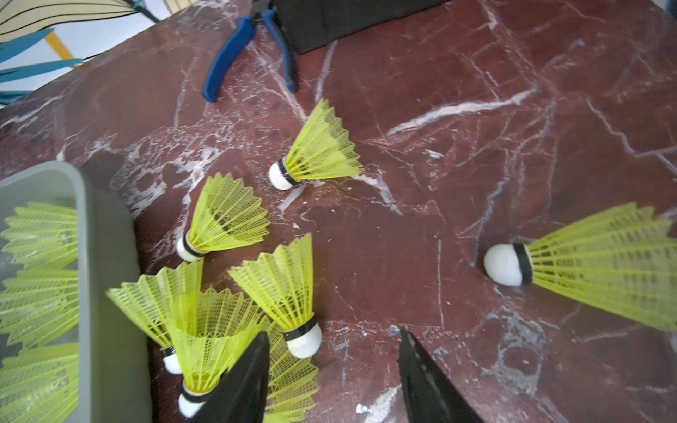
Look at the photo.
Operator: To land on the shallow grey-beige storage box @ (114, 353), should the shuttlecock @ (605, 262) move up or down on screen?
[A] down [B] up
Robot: A
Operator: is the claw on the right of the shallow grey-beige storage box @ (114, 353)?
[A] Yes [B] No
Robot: A
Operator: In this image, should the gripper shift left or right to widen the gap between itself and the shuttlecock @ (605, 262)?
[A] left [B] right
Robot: A
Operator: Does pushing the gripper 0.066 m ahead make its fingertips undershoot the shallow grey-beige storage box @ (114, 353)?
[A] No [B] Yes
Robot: A
